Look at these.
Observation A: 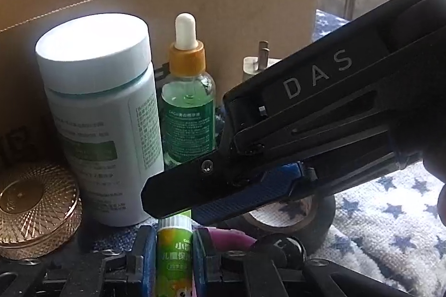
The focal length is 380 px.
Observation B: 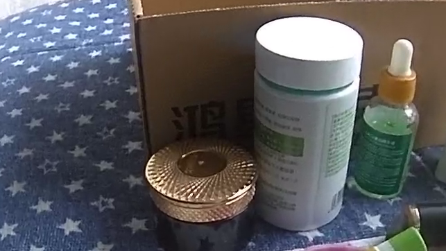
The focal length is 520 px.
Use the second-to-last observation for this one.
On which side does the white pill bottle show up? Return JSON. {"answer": "left"}
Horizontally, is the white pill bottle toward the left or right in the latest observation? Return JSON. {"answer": "right"}
